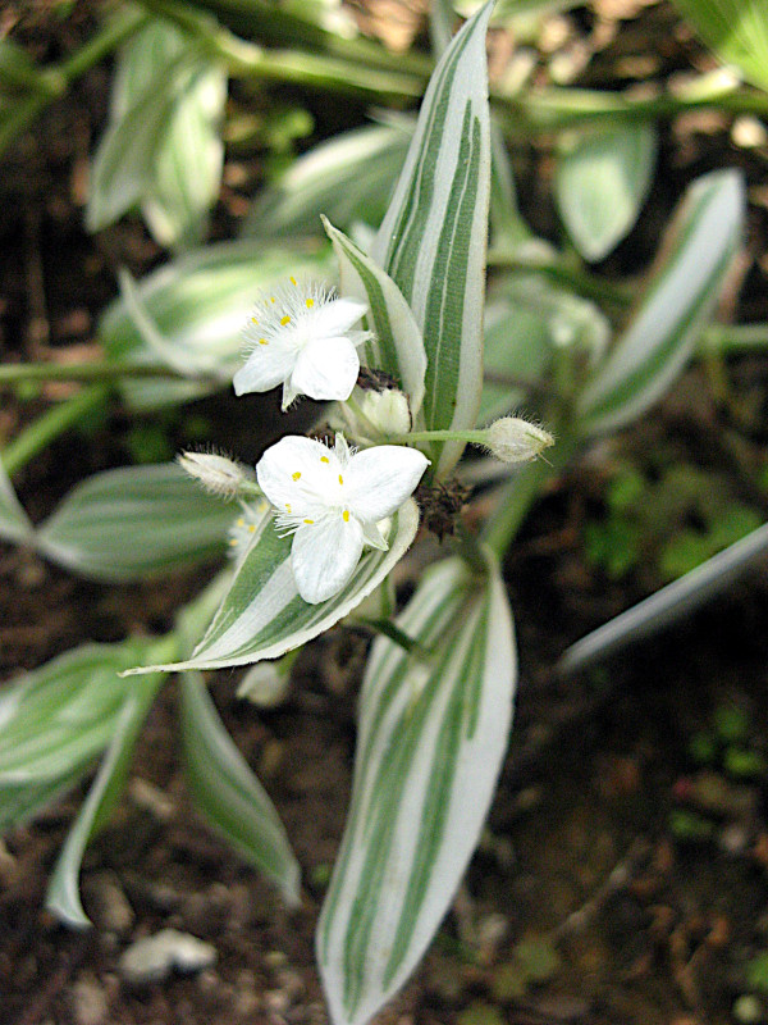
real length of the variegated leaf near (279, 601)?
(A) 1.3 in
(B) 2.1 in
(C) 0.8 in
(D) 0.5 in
A
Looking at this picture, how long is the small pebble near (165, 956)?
0.6 in
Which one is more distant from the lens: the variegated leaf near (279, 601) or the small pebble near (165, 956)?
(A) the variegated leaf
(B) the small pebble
B
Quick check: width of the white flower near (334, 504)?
0.6 in
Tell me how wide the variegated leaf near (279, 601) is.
0.5 in
